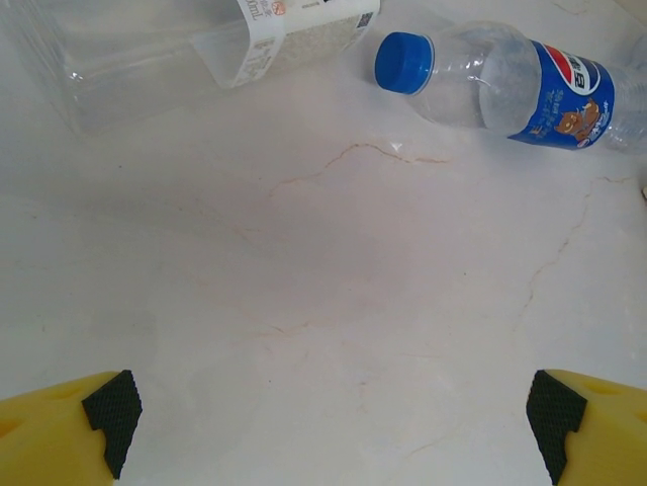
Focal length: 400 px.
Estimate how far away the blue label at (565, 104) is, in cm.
24.8
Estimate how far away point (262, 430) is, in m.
0.170
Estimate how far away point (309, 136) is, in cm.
21.3
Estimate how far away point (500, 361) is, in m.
0.242
